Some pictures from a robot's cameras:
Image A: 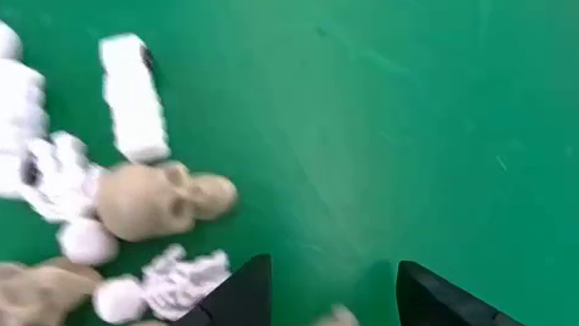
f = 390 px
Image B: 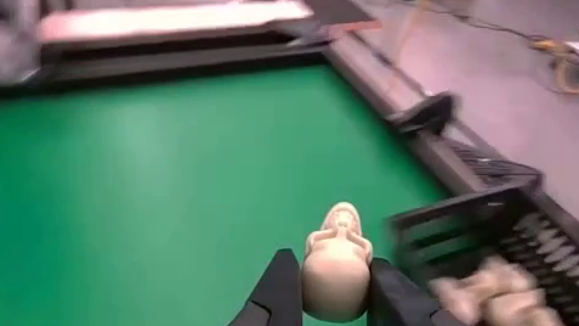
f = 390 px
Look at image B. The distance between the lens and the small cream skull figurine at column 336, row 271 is 9.2 cm.
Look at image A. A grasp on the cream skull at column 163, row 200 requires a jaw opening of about 1.9 cm.
